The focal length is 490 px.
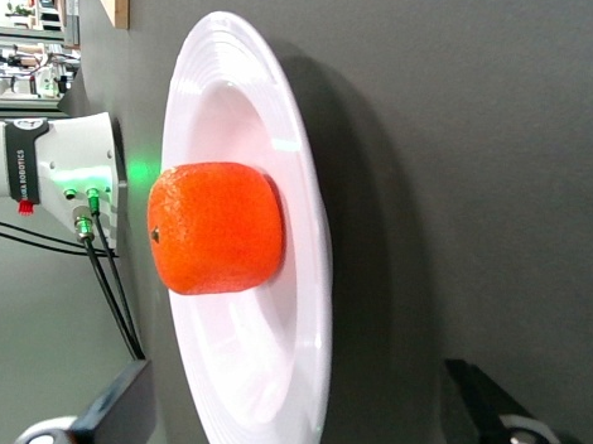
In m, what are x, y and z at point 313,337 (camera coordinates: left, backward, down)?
(-0.005, -0.139, 0.033)

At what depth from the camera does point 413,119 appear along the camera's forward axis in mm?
158

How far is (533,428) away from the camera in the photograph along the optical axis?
115mm

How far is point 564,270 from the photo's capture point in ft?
0.378

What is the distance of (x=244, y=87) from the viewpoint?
202mm

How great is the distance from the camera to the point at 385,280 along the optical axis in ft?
0.587

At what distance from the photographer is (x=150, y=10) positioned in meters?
0.479

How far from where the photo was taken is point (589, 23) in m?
0.103

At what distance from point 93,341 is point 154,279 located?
236 millimetres

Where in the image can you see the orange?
[217,228]

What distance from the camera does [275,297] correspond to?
0.241m

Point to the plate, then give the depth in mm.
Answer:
(247,373), 255 mm

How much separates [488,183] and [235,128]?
14.7 cm

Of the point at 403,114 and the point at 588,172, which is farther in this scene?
the point at 403,114

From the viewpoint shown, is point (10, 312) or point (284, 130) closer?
point (284, 130)

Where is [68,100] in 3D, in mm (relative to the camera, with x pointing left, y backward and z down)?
(606, -1315, -325)

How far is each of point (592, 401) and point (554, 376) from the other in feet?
0.034

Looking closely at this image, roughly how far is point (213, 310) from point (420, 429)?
0.155 meters

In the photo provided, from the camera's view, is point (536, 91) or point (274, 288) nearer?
point (536, 91)
